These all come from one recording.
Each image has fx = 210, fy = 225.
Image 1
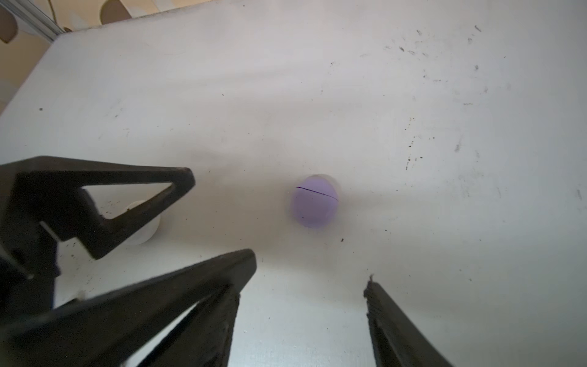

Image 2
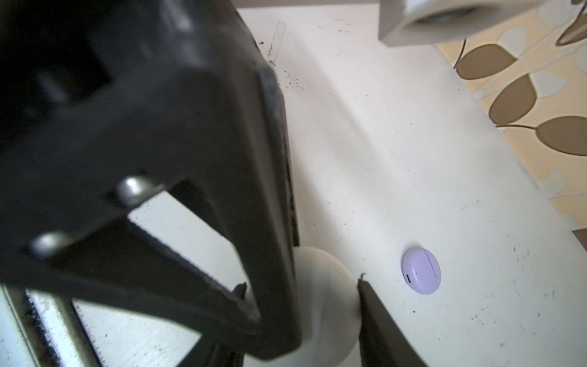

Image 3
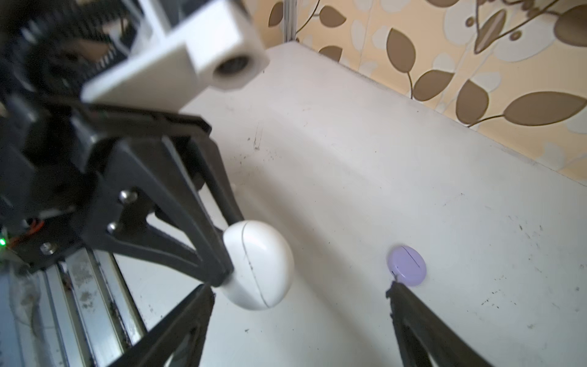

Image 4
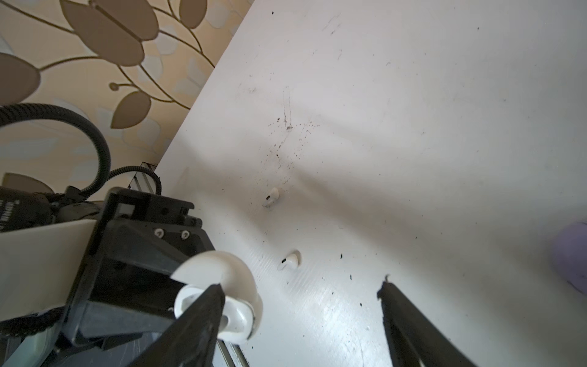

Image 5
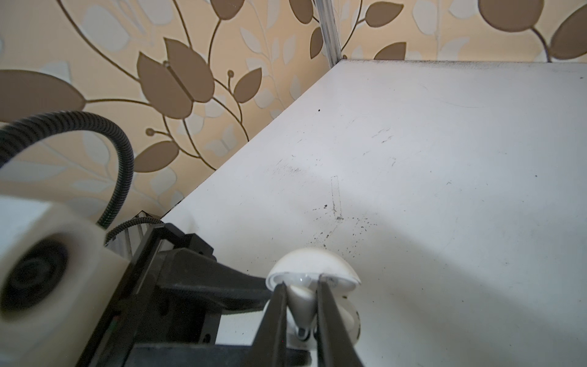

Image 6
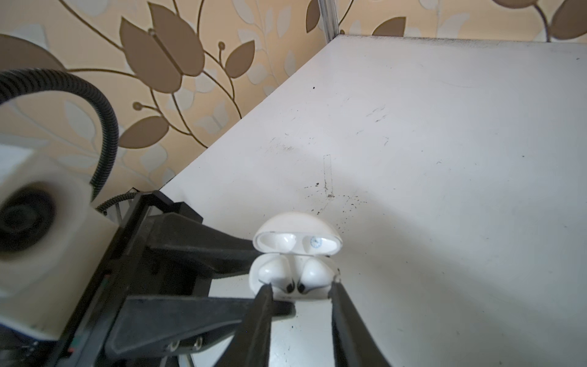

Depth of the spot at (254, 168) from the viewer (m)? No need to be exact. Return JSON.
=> {"value_m": 0.41}
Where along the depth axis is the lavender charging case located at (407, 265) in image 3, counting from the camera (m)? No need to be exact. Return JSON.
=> {"value_m": 0.28}
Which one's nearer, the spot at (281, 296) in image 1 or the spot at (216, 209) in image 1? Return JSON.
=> {"value": "spot at (281, 296) in image 1"}
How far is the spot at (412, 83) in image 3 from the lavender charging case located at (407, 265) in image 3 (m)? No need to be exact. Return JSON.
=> {"value_m": 0.51}
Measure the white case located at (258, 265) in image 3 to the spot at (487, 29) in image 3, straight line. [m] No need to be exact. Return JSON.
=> {"value_m": 0.63}
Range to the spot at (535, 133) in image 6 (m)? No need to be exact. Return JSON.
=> {"value_m": 0.28}
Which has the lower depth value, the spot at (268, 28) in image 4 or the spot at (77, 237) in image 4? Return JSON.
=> {"value": "spot at (77, 237) in image 4"}
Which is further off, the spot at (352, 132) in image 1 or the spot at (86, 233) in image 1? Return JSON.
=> {"value": "spot at (352, 132) in image 1"}
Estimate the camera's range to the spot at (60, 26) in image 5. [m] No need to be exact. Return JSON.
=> {"value_m": 0.34}
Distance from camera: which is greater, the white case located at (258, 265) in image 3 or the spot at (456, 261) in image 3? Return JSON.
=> {"value": "spot at (456, 261) in image 3"}
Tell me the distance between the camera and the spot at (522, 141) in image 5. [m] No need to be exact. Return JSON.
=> {"value_m": 0.29}
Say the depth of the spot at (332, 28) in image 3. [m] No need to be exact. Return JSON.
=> {"value_m": 0.69}
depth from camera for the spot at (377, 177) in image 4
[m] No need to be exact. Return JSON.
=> {"value_m": 0.23}
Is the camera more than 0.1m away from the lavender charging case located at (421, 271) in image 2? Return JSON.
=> {"value": true}
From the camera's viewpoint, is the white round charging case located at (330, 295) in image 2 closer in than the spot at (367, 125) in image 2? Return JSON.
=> {"value": true}
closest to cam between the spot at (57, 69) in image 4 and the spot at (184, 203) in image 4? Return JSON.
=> {"value": "spot at (184, 203) in image 4"}
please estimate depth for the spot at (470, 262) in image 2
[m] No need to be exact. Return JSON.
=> {"value_m": 0.30}
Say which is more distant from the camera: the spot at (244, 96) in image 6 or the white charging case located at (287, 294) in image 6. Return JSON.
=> {"value": "spot at (244, 96) in image 6"}
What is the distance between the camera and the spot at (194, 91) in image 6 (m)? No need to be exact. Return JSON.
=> {"value_m": 0.51}
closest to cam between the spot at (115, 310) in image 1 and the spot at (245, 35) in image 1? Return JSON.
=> {"value": "spot at (115, 310) in image 1"}
